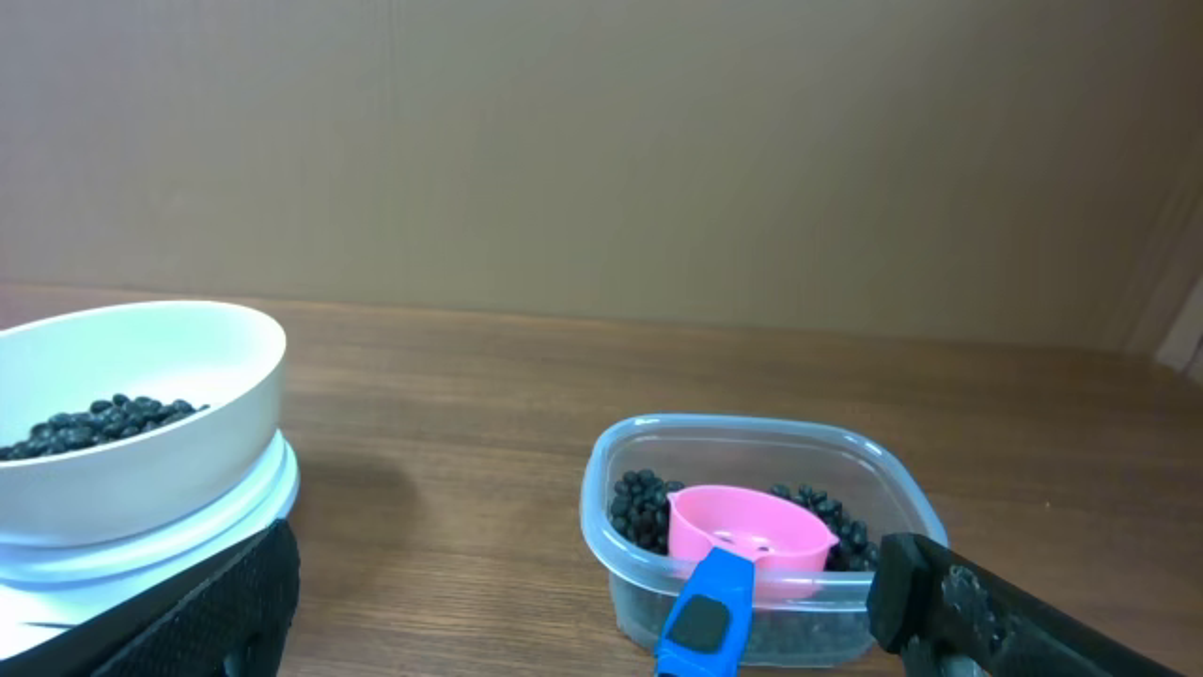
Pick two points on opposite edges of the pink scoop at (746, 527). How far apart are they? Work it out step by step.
Real size: about 7.6 cm
Edges: (669, 518), (837, 538)
Size in the image = sqrt((837 - 669)^2 + (538 - 518)^2) = 169 px
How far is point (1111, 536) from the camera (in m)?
0.376
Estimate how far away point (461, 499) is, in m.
0.380
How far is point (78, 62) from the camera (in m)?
0.559
